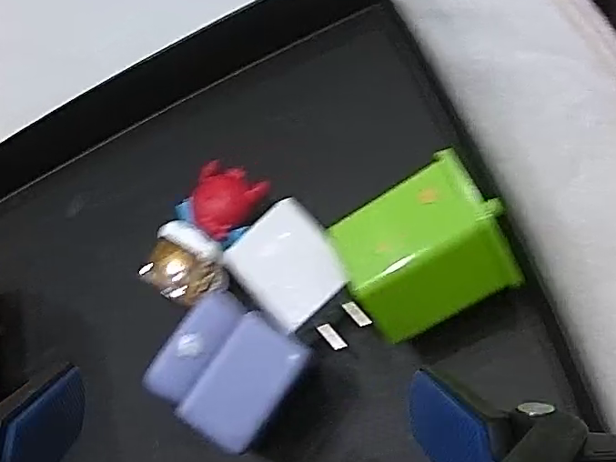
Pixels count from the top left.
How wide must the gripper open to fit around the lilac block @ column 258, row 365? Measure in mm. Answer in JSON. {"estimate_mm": 26}
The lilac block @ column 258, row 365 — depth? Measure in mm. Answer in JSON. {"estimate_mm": 209}
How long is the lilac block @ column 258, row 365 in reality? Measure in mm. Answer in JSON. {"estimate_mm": 41}
